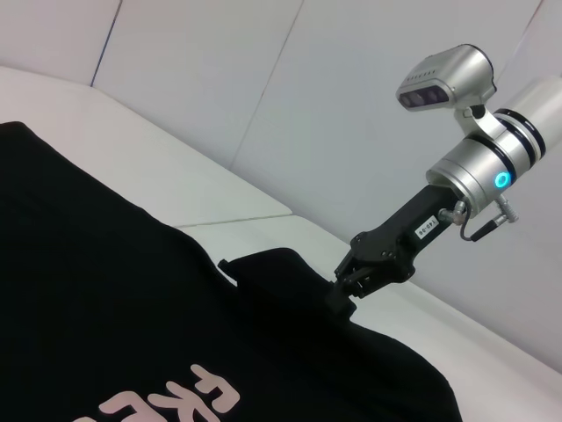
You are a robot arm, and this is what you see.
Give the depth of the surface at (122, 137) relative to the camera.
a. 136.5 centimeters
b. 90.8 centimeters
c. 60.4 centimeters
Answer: b
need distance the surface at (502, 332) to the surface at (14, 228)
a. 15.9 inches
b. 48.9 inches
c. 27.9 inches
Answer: c
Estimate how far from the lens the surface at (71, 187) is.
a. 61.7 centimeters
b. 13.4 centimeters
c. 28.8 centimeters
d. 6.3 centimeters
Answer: a
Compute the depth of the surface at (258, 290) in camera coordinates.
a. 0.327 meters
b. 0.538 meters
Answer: b
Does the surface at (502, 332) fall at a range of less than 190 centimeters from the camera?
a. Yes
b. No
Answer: a
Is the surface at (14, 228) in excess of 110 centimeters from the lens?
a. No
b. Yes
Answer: a
